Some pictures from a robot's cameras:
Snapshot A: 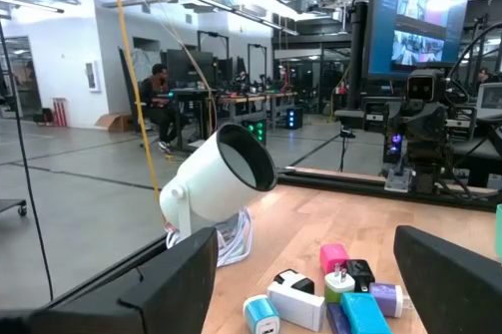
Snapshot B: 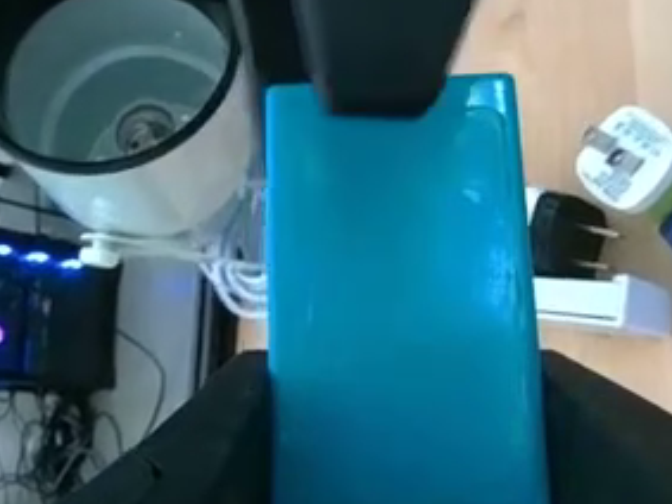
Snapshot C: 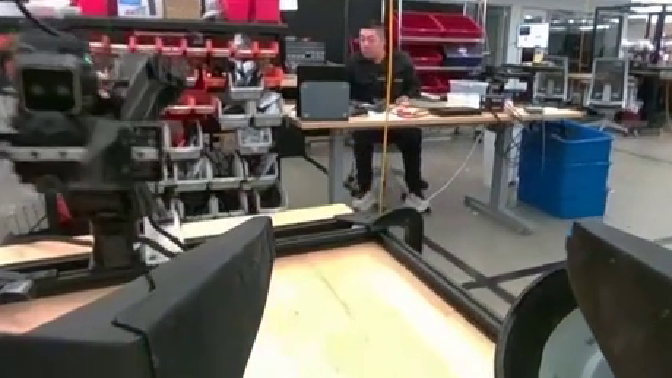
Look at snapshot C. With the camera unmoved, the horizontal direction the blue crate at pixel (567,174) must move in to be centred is left.
